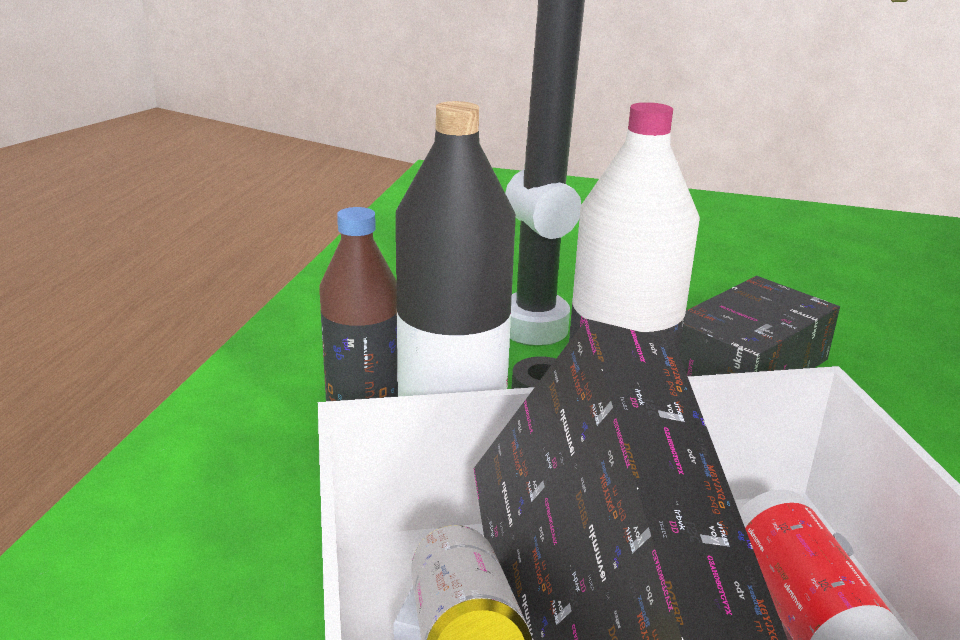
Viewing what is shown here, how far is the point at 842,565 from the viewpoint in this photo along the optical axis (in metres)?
0.588

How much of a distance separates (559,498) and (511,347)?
17.87 inches

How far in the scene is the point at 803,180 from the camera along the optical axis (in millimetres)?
3055

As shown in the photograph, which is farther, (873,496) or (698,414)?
(873,496)

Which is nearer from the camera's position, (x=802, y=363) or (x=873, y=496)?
(x=873, y=496)

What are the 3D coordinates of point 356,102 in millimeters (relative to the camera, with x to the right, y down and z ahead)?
(-531, -935, 3892)

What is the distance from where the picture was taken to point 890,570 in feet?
2.102

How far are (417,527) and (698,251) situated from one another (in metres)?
0.665

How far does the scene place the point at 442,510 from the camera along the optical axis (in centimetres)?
69.3

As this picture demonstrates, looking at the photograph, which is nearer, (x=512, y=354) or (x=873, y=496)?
(x=873, y=496)

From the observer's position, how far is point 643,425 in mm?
486

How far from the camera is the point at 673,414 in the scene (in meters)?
0.504

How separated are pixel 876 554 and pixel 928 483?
0.088 metres

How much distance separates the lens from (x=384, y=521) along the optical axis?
688 mm

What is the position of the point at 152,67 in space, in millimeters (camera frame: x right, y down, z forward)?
(-1609, -1241, 4450)

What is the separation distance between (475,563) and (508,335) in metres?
0.240

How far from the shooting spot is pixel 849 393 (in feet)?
2.228
